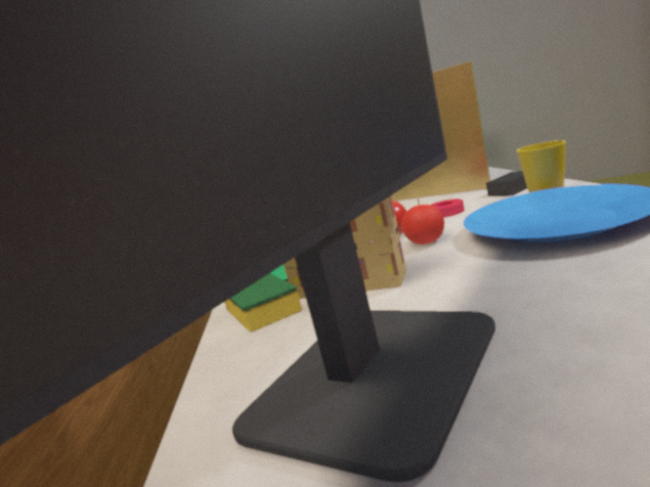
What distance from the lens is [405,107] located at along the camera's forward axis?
494mm

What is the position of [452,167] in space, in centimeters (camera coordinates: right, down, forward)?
(28.3, -16.9, 102.9)

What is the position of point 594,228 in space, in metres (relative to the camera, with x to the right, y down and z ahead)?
(0.355, -0.019, 0.613)

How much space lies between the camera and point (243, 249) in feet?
0.904

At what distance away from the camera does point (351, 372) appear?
387 mm

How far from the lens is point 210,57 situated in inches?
10.40

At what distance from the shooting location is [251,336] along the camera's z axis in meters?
0.558

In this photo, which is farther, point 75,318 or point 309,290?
point 309,290

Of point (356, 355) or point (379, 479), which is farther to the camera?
point (356, 355)

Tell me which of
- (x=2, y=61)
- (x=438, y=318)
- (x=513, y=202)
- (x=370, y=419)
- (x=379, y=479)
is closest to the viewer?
(x=2, y=61)

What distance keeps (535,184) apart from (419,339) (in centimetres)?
51.6

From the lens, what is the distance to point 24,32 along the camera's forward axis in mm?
182

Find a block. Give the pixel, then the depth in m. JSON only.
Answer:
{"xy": [507, 184], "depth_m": 0.903}

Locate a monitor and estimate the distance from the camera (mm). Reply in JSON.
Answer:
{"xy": [214, 196], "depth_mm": 260}

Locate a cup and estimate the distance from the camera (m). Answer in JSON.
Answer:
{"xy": [544, 165], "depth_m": 0.795}

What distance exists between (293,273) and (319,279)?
0.265 m

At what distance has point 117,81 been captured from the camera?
0.704 feet

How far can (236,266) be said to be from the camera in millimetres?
270

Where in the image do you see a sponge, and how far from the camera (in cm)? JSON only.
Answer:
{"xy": [264, 303], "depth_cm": 57.0}

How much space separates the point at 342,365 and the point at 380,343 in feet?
0.222

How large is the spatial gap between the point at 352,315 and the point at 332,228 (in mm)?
83
